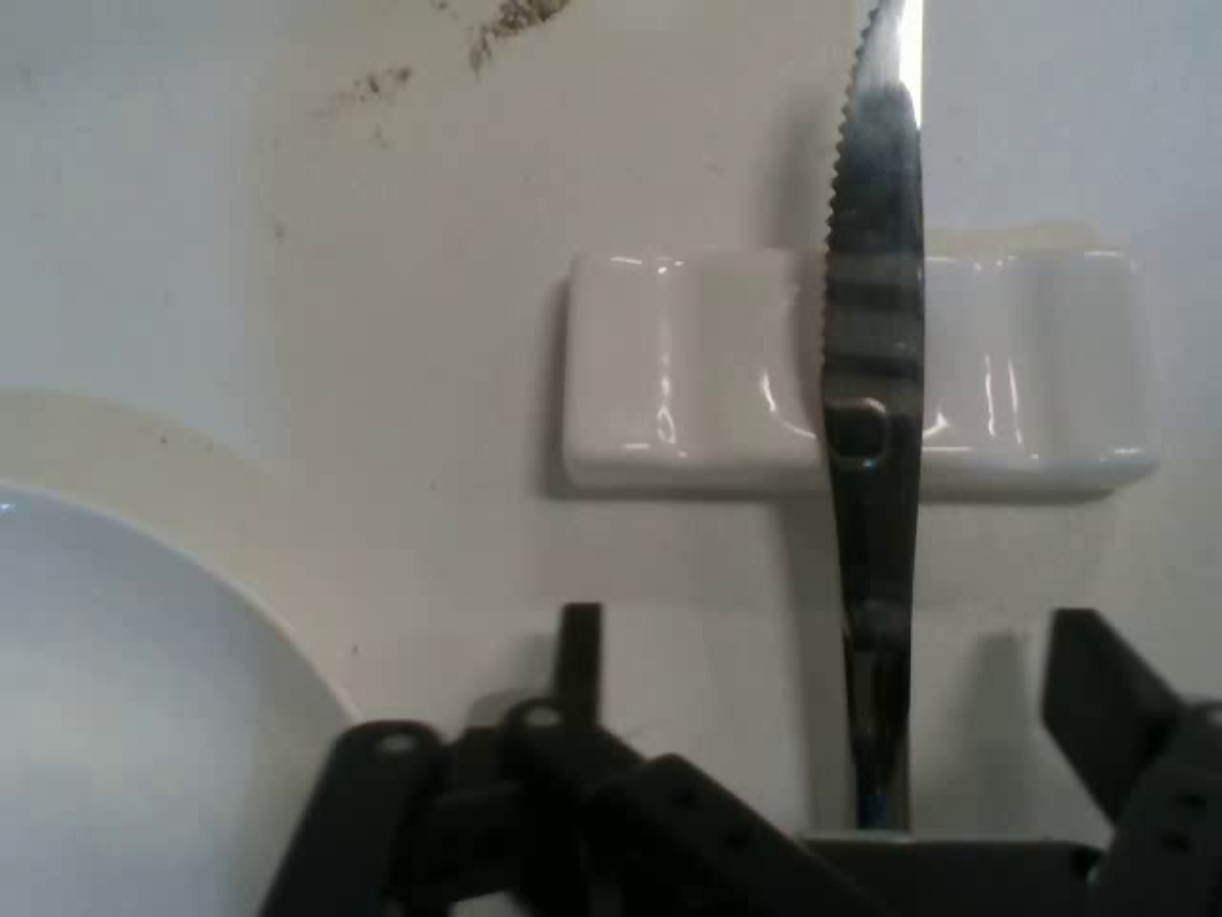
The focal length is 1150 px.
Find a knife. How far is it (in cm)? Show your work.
Pixel: (873, 325)
Edges: (823, 415), (923, 415)
Span in the image = 923 - 823 = 100 px
Physical span ≈ 1.7 cm
Distance = focal length · physical span / span in the image = 1150 · 1.7 / 100 = 19.6 cm
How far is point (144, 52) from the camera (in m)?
0.233
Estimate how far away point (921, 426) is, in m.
0.198
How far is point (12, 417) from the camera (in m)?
0.221
